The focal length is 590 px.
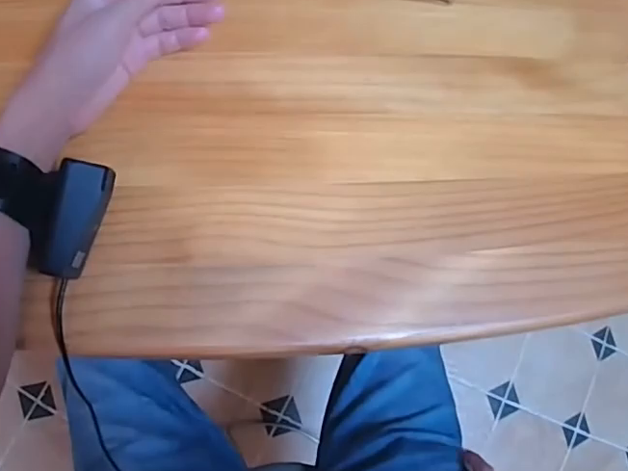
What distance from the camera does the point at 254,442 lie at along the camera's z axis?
1.008 m

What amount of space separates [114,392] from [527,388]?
0.861 metres

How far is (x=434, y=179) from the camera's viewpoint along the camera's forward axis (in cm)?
40.1

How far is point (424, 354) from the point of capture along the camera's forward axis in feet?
2.202

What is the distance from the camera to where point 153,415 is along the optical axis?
585 mm

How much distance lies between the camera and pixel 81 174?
32.1 cm

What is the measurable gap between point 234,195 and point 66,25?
0.150 meters

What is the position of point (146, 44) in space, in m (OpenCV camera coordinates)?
(-0.114, -0.130, 0.378)

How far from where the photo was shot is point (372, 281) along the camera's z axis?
0.376 meters

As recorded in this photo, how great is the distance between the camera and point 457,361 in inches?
44.66

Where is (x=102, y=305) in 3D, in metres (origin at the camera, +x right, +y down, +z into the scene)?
(-0.127, 0.046, 0.345)

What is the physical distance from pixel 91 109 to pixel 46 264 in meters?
0.103

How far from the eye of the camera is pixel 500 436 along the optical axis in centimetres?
110.0

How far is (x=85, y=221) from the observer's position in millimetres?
323

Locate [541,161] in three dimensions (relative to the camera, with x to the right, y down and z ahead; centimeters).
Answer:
(17.3, -5.0, 42.2)

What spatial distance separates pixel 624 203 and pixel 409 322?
0.684 ft
